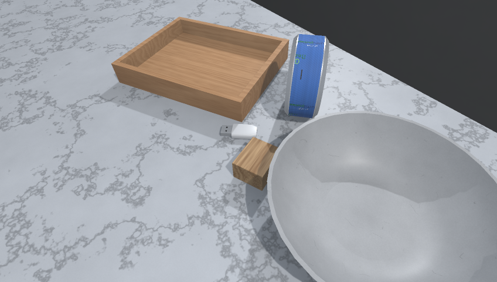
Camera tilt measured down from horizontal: 48°
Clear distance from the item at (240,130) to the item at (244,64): 0.009 meters
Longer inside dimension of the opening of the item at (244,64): 0.170 meters
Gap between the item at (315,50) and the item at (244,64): 0.027 meters
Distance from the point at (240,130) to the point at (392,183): 0.154 meters
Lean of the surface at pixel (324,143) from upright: 42°
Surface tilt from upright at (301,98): 6°
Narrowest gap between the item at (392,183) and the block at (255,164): 0.015 meters
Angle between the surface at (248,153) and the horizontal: 0°
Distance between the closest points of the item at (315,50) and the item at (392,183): 0.018 meters
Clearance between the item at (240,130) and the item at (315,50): 0.034 meters
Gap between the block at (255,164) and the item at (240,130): 0.015 meters
